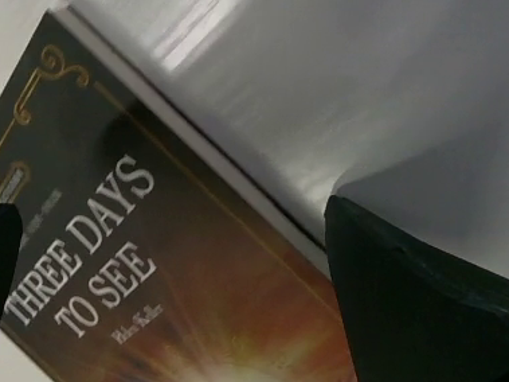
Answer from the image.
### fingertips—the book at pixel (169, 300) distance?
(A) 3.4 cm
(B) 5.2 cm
B

